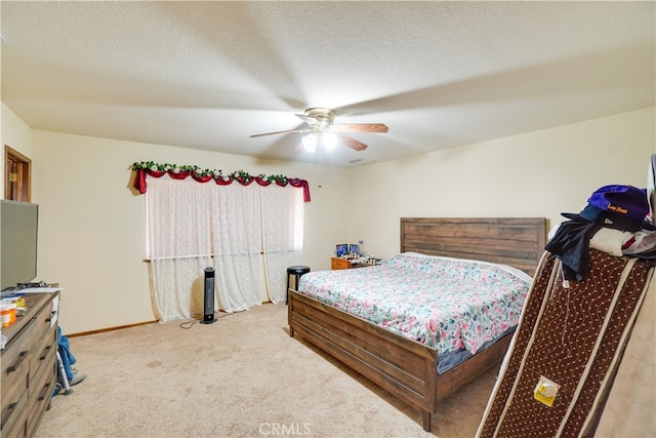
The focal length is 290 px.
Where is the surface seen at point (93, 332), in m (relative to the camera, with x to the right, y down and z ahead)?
(-2.91, 1.42, 3.63)

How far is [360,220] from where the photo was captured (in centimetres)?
566

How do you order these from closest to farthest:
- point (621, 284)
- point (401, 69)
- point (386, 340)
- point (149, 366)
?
point (621, 284) < point (401, 69) < point (386, 340) < point (149, 366)

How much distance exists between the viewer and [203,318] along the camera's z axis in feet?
13.6

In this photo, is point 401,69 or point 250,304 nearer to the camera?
point 401,69

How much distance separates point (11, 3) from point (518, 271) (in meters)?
4.43

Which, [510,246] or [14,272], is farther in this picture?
[510,246]

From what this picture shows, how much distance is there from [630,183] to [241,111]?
3763 millimetres

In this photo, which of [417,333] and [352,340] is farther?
[352,340]

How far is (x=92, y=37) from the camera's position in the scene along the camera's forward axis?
162cm

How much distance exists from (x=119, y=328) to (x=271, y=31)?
13.3ft

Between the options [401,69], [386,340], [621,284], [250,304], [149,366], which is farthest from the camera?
[250,304]

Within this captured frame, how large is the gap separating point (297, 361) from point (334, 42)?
9.15 ft

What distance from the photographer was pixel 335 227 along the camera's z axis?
5.81 metres

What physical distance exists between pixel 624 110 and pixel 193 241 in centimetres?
518

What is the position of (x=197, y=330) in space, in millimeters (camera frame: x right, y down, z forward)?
(-1676, 1433, 3744)

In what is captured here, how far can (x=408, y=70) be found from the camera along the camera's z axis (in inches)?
77.9

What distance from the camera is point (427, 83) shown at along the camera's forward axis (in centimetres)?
217

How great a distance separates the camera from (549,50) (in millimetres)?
1743

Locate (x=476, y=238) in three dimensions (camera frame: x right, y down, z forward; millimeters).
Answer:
(1968, 259, 3879)

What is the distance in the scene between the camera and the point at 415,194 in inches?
184

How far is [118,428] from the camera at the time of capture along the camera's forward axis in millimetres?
2025

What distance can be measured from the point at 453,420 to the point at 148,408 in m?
2.29
